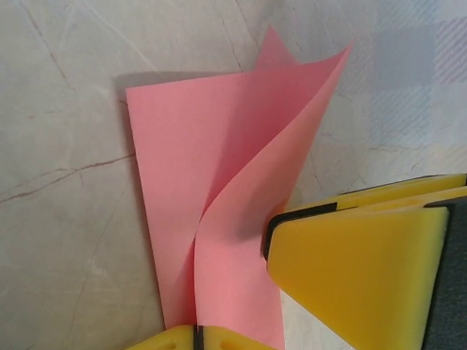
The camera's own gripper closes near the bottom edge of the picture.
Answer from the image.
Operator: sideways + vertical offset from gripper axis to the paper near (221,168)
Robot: right 0.006 meters and up 0.039 meters
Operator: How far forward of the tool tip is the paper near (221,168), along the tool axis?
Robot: about 0.023 meters
